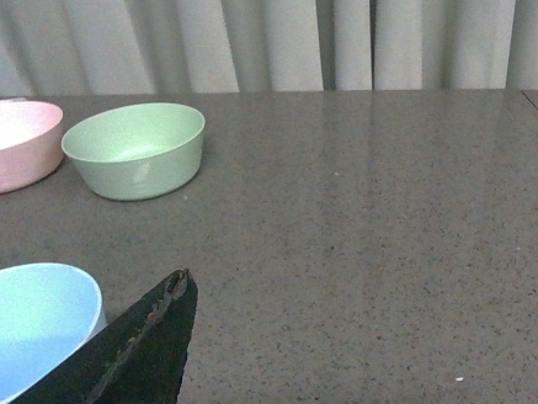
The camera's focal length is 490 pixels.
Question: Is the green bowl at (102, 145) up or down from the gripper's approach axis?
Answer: Down.

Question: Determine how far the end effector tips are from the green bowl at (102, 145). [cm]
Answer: 42.4 cm.

